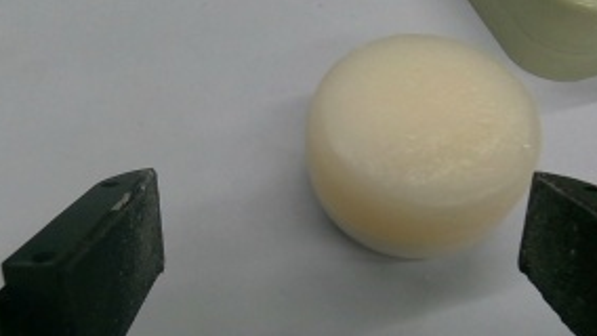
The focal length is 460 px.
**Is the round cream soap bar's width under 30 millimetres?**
No

